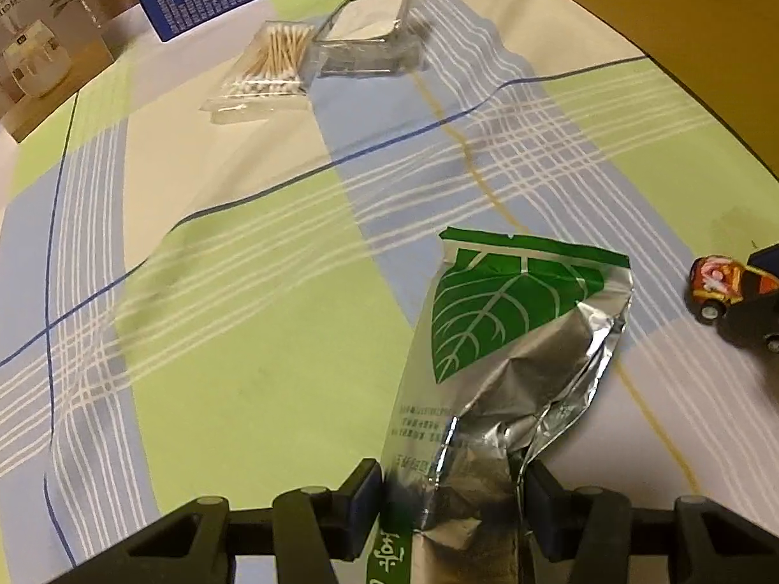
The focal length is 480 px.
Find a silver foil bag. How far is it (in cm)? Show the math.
Position in the image: (521, 321)
Edges: (397, 399), (552, 441)
Apparent size = √((552 − 397)² + (441 − 399)²) = 161 px
True size ≈ 5.1 cm
Depth = focal length × true size ÷ apparent size = 480 × 5.1 ÷ 161 = 15.2 cm
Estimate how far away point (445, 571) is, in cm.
12.5
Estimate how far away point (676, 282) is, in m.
0.221
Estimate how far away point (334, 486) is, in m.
0.191
